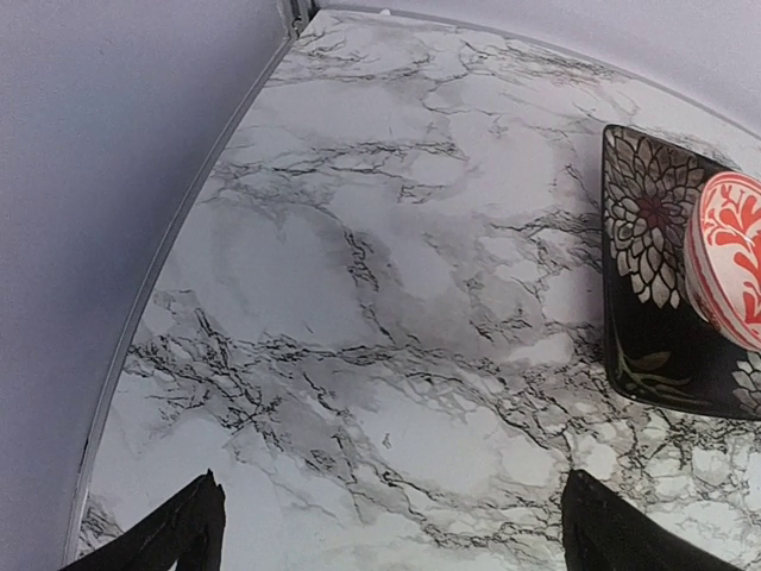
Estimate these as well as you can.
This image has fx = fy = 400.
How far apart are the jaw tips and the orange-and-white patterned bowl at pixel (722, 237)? It measures 269 mm.
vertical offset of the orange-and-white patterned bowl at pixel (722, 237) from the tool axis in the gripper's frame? You'd move 36 mm up.
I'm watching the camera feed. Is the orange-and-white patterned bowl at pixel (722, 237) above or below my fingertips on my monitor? In the 2D image, the orange-and-white patterned bowl at pixel (722, 237) is above the fingertips.
